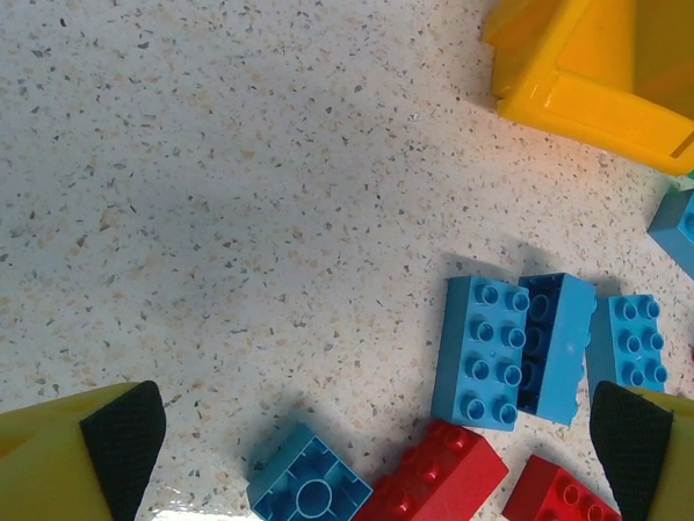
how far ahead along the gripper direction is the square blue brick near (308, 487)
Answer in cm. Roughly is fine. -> 4 centimetres
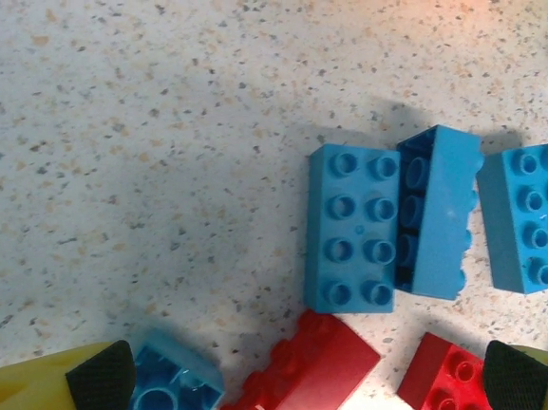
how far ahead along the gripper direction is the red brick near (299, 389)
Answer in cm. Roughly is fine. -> 2 centimetres
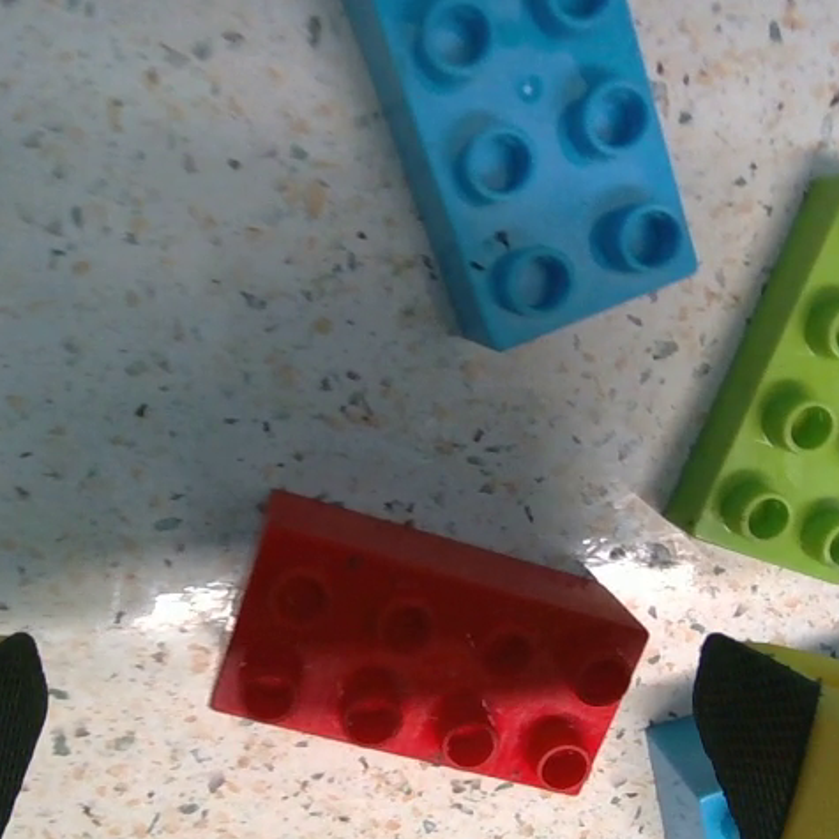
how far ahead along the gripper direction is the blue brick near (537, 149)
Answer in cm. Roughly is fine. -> 3 centimetres
